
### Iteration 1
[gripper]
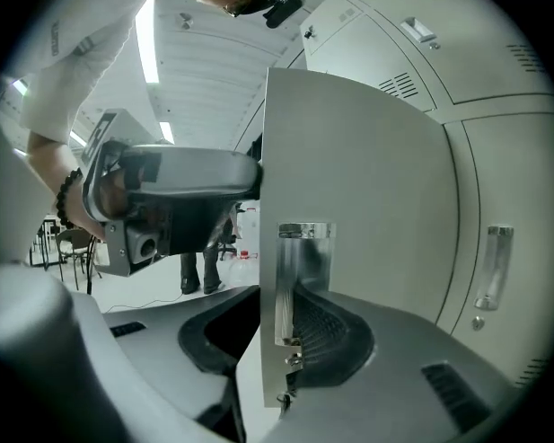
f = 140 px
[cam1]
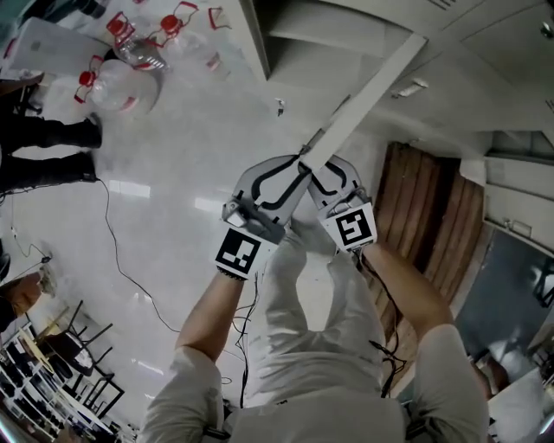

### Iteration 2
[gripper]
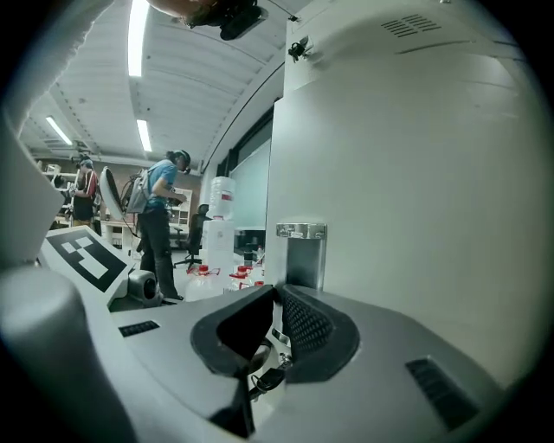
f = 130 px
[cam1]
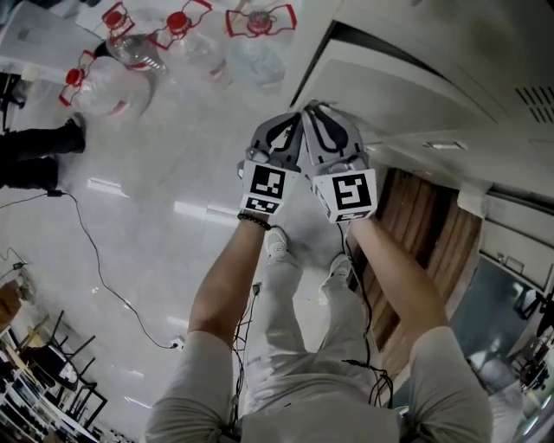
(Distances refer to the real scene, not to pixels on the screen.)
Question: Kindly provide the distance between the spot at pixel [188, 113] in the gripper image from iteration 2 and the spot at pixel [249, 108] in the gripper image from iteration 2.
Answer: 126.8 cm

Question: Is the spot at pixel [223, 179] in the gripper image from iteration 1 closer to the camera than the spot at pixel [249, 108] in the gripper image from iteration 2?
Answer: yes

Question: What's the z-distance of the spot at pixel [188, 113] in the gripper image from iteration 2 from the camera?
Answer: 173.1 cm

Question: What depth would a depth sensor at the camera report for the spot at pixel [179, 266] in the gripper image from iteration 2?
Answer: 200.1 cm

